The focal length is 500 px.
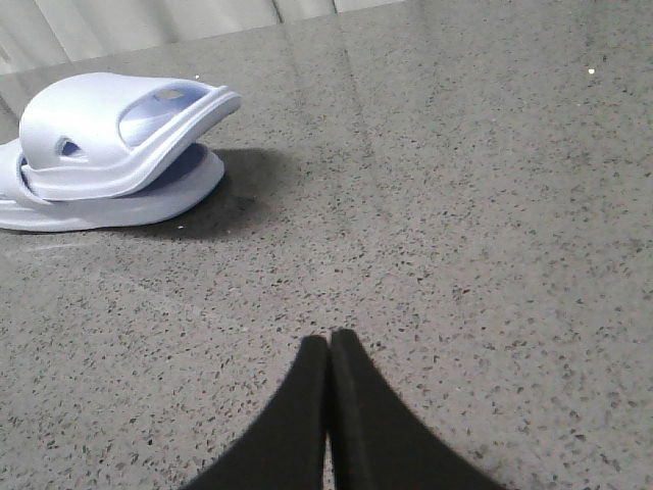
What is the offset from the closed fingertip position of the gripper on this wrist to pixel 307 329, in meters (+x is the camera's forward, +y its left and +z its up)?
(0.121, 0.012, -0.013)

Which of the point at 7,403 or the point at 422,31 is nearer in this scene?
the point at 7,403

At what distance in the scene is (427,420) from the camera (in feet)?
0.618

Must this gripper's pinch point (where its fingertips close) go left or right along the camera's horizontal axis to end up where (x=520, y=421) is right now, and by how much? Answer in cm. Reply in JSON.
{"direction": "right", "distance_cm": 6.7}

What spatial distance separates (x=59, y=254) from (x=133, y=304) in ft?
0.338

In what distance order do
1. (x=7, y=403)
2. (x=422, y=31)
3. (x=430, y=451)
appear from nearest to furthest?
(x=430, y=451) → (x=7, y=403) → (x=422, y=31)

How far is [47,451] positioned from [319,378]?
0.200m

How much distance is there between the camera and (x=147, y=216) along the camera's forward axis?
13.31 inches

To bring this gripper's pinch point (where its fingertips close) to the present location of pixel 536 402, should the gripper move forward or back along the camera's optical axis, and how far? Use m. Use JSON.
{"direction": "forward", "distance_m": 0.064}

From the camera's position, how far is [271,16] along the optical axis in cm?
61.1

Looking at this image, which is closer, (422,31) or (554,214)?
(554,214)

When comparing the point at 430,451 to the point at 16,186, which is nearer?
the point at 430,451

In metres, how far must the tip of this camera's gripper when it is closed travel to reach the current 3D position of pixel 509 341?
0.112

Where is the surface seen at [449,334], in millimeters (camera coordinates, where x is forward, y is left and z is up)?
(213, -51, -42)

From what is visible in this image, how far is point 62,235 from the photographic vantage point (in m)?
0.375

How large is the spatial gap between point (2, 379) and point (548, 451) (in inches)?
10.73

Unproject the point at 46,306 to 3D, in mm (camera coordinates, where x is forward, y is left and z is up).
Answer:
(312, 176, -45)

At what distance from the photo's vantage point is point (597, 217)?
0.781ft

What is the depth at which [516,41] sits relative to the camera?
15.60 inches

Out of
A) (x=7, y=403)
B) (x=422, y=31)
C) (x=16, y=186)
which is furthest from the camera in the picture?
(x=422, y=31)

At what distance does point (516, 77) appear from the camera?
1.167 feet

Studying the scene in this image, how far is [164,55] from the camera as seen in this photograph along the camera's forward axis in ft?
2.134

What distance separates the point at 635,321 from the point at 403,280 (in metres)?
0.096

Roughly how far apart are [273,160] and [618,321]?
0.247 metres

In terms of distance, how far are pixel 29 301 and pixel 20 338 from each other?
0.034m

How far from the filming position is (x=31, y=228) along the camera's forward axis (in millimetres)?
383

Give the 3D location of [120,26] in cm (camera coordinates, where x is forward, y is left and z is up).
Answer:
(69.5, 28.9, 28.7)
